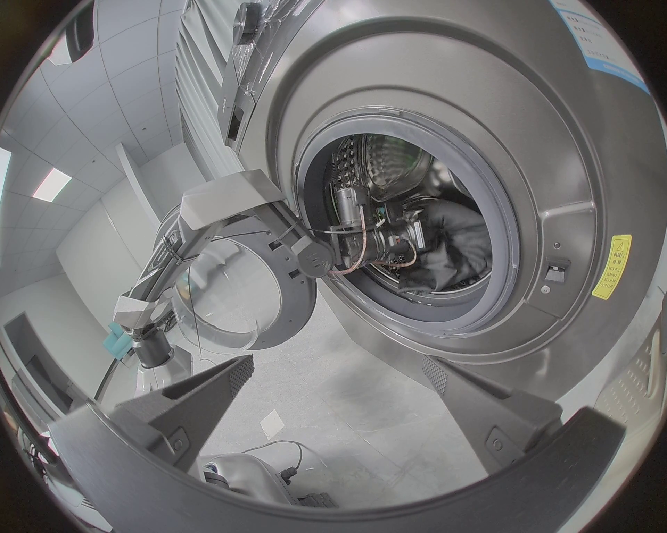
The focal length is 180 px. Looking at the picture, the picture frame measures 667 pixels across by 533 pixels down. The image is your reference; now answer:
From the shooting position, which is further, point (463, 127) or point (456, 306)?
point (456, 306)

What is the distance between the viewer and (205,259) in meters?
0.358

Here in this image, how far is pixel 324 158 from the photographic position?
21.4 centimetres

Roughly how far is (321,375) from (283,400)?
183 mm

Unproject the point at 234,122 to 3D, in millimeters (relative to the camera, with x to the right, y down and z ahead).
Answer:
(-177, -256, 246)

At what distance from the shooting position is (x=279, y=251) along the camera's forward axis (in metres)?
0.366

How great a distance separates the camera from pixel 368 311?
1.291 feet

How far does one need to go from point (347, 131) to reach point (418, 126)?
0.222 feet

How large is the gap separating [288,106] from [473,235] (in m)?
0.340

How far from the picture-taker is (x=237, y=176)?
21.9 centimetres

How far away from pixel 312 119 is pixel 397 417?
25.74 inches

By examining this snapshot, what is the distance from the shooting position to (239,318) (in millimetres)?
453

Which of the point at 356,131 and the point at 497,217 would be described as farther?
the point at 356,131

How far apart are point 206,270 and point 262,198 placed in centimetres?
26.8

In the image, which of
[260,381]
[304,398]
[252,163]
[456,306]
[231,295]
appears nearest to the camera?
[456,306]

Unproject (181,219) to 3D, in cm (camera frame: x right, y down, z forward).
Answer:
(-23.0, -7.0, 21.9)

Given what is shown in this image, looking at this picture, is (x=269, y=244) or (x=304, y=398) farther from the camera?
(x=304, y=398)

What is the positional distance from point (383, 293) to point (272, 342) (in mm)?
346

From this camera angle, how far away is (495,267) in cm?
12.4

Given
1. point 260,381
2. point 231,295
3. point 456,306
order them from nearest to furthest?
1. point 456,306
2. point 231,295
3. point 260,381

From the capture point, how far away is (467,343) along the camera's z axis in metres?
0.204

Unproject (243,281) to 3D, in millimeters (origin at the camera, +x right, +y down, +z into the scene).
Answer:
(-211, 36, 395)

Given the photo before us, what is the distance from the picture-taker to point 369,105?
11.6 centimetres
